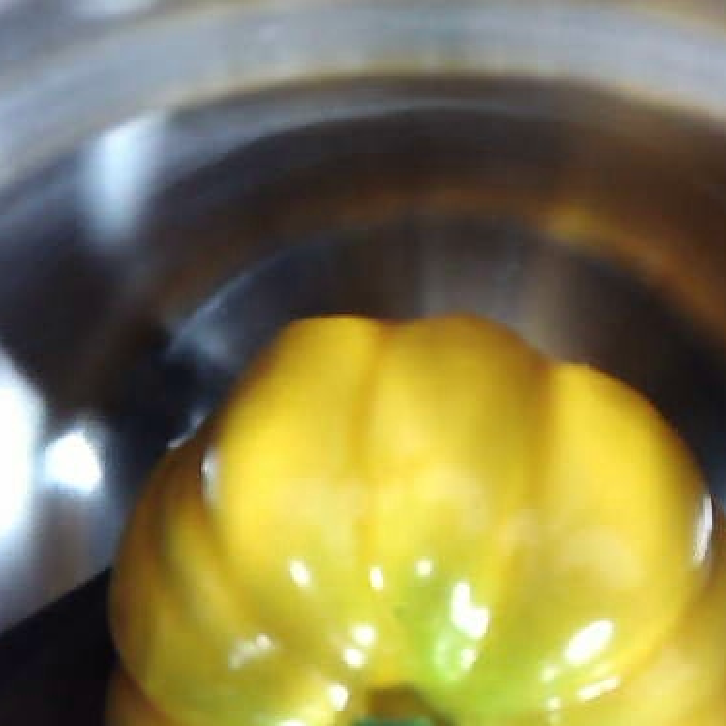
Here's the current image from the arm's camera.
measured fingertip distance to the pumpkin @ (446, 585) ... 2.0 inches
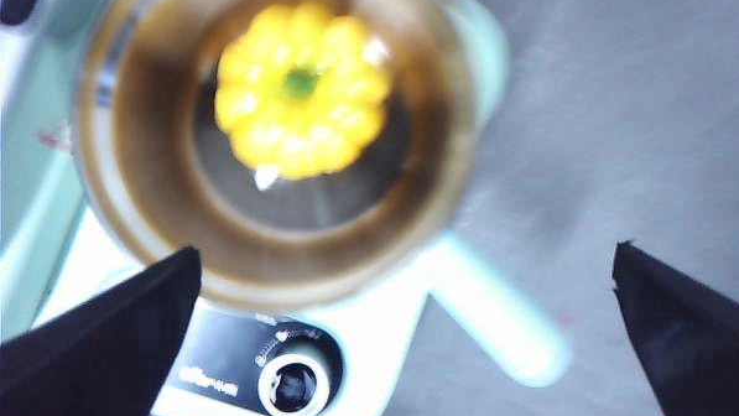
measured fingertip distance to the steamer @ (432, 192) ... 4.1 inches
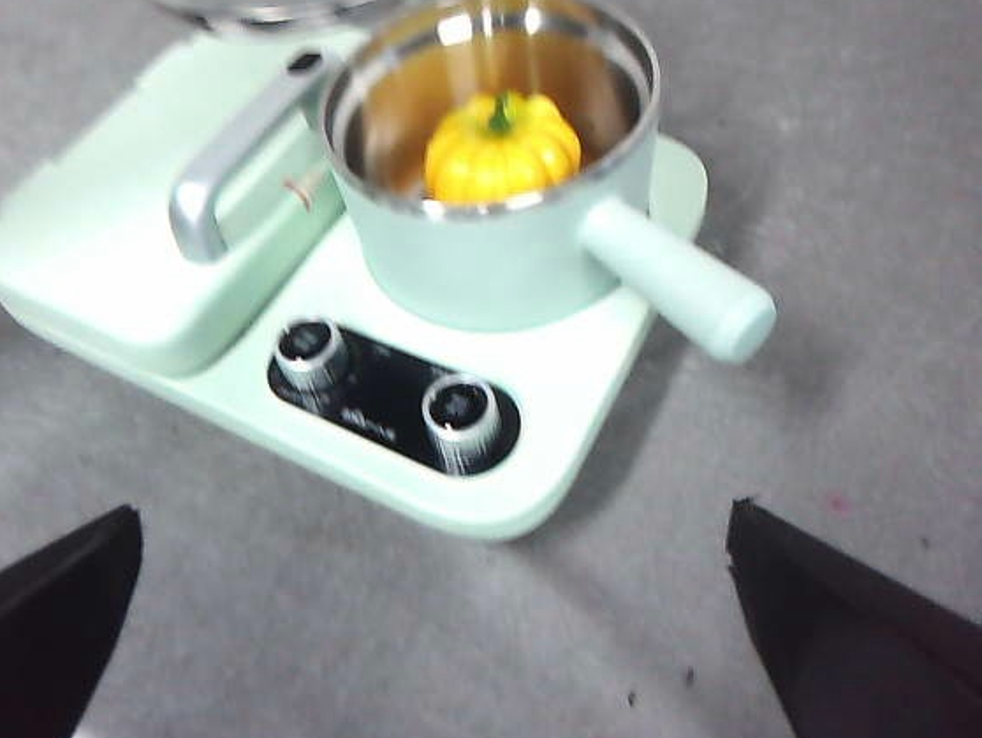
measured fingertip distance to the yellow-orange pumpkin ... 11.6 inches
